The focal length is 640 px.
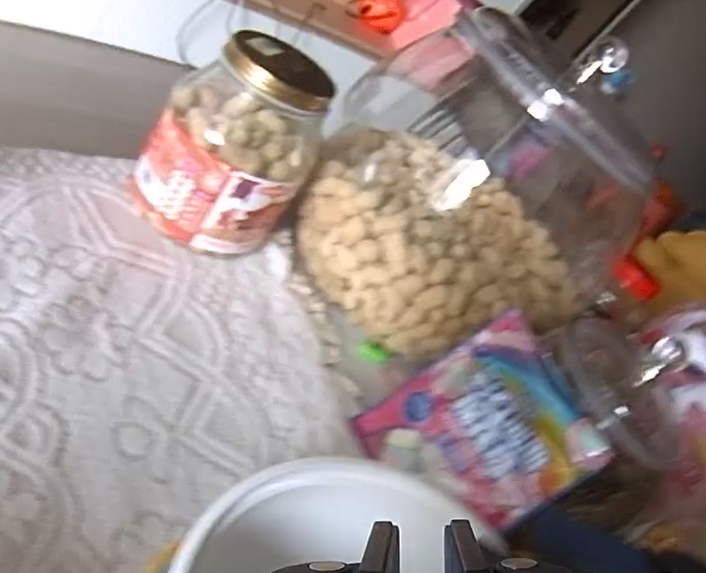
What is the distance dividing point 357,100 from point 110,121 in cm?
102.0

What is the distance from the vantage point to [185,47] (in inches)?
63.87

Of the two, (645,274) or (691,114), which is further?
(691,114)

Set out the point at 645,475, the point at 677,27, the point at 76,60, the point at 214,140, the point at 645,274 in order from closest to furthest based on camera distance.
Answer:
the point at 645,475 < the point at 214,140 < the point at 645,274 < the point at 76,60 < the point at 677,27

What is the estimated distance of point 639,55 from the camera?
266.9 cm

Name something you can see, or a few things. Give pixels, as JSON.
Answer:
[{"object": "white bowl", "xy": [321, 527]}]

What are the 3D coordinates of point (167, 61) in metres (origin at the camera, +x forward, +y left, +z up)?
(1.641, 0.508, 0.620)

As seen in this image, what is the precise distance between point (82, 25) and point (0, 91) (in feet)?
1.220

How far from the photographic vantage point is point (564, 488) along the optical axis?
36.2 cm

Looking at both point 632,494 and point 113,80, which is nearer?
point 632,494

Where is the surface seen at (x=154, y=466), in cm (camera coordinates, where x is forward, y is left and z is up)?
(32.7, 10.9, -9.3)

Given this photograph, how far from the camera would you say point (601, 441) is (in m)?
0.357

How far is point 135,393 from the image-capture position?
35.4 cm

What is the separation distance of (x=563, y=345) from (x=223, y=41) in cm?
150.5

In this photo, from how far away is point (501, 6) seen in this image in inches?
75.97

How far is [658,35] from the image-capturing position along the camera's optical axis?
2.586m

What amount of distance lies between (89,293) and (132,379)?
67 mm

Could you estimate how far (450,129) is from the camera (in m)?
0.475
